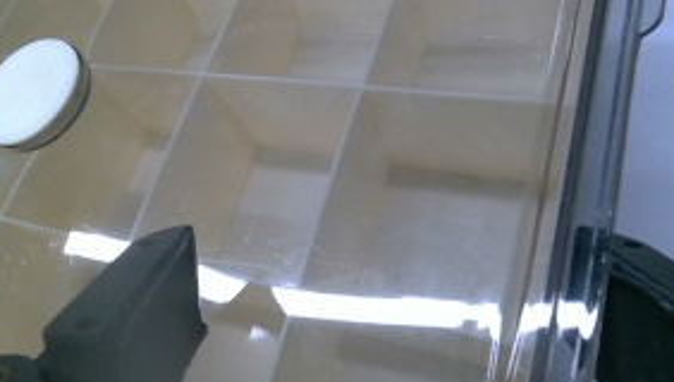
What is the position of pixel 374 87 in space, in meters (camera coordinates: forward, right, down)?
(0.156, 0.011, -0.031)

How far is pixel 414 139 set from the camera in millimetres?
174

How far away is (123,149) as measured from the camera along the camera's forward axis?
22.1cm

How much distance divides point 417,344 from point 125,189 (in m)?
0.14

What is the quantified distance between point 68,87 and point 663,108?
0.19m

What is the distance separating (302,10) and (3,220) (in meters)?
0.14

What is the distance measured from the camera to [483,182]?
0.18 metres

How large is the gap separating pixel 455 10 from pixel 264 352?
0.460ft

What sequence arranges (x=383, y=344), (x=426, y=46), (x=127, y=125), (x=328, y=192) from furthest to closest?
(x=127, y=125)
(x=426, y=46)
(x=383, y=344)
(x=328, y=192)

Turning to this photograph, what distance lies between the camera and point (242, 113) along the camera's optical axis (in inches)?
7.60

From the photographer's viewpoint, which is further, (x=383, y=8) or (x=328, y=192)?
(x=383, y=8)

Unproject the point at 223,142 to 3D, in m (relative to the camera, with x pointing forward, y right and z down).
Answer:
(0.192, -0.041, -0.018)

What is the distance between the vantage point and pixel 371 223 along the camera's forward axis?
0.597 ft

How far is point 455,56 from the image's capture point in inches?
7.83

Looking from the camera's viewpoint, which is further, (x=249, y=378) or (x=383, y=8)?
(x=383, y=8)

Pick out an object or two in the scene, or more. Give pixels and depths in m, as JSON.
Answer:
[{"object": "white round disc", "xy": [32, 91], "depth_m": 0.149}]

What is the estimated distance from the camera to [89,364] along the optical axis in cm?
6.5

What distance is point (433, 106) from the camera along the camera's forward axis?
0.515 ft
